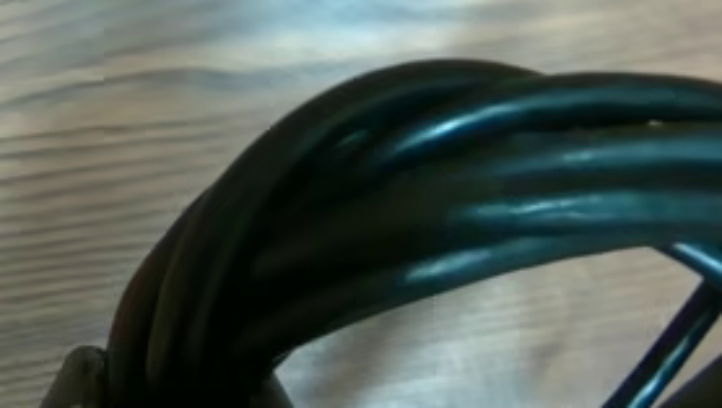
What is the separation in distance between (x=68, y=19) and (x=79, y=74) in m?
0.016

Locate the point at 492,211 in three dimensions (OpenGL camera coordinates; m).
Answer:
(0.013, 0.000, -0.092)

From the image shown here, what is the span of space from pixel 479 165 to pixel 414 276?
0.014 m

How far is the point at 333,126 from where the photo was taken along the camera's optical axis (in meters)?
0.095

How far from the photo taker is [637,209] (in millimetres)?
96

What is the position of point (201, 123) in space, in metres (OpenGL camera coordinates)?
(-0.047, 0.024, -0.245)

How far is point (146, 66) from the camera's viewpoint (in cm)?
23.9

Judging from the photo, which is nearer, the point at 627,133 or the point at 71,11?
the point at 627,133

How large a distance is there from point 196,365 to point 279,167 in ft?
0.074

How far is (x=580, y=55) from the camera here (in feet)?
0.861

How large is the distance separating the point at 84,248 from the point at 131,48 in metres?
0.062

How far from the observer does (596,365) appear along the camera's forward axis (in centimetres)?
28.2

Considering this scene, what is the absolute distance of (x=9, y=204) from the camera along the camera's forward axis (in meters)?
0.239

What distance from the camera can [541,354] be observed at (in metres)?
0.278

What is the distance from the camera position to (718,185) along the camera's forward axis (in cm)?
10.0

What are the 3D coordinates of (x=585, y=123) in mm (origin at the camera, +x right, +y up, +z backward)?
(25, 9, -102)

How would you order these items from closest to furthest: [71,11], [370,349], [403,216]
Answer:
[403,216] → [71,11] → [370,349]

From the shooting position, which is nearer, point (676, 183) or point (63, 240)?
point (676, 183)

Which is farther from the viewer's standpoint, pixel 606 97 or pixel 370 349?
pixel 370 349

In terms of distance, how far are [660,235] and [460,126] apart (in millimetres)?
24

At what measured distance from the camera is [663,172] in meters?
0.098

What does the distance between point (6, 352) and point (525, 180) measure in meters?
0.203

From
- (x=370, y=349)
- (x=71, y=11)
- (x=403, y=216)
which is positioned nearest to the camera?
(x=403, y=216)
